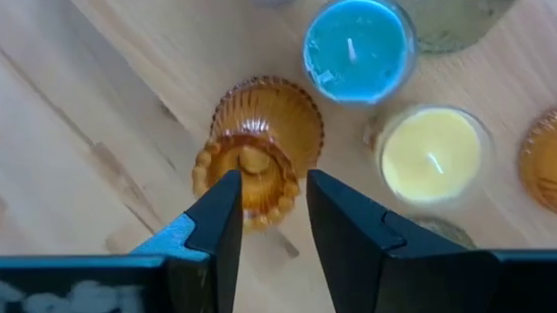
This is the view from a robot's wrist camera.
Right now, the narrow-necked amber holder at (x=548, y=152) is 16.1 centimetres from the gripper tips.
